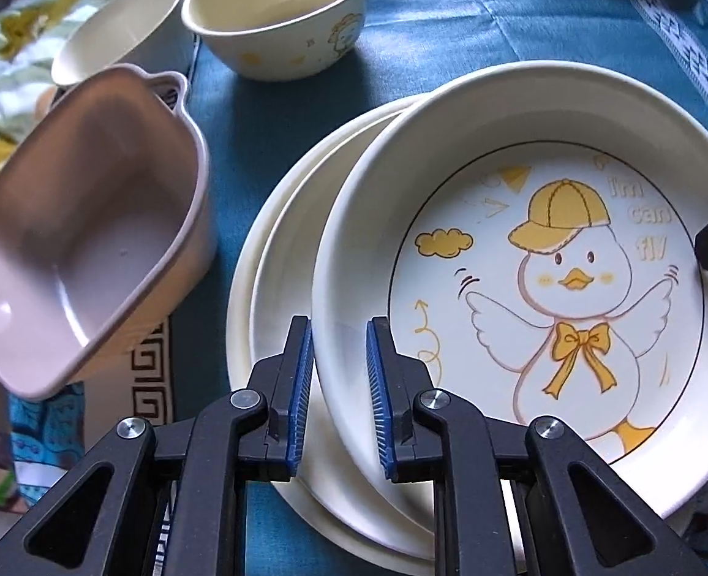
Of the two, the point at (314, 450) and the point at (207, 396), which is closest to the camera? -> the point at (314, 450)
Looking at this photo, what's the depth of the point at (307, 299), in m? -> 0.142 m
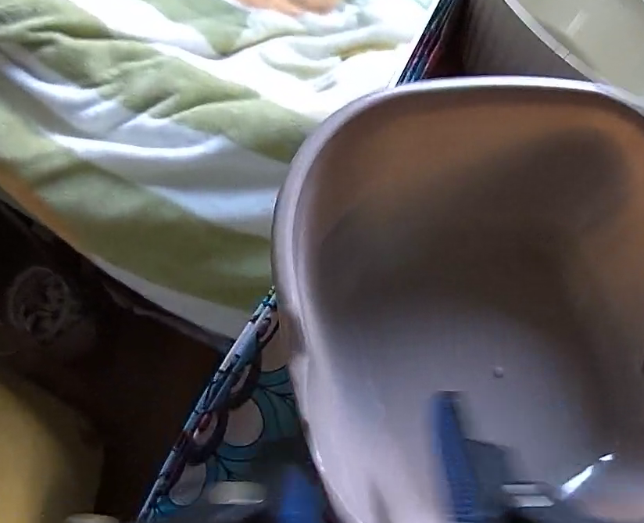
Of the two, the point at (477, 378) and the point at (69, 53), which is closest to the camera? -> the point at (477, 378)
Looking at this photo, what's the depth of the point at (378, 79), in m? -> 0.405 m
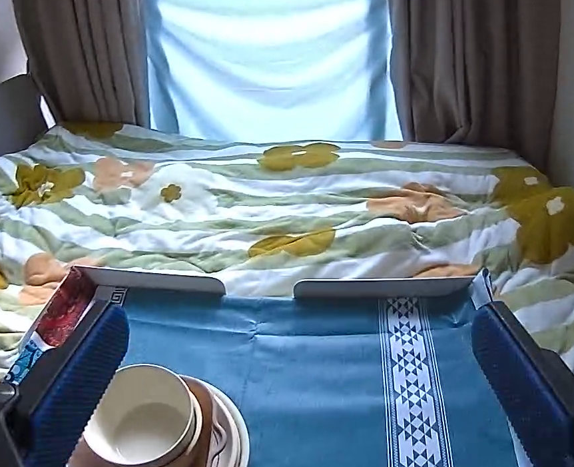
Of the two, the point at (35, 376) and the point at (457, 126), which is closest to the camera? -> the point at (35, 376)
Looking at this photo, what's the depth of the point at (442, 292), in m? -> 0.579 m
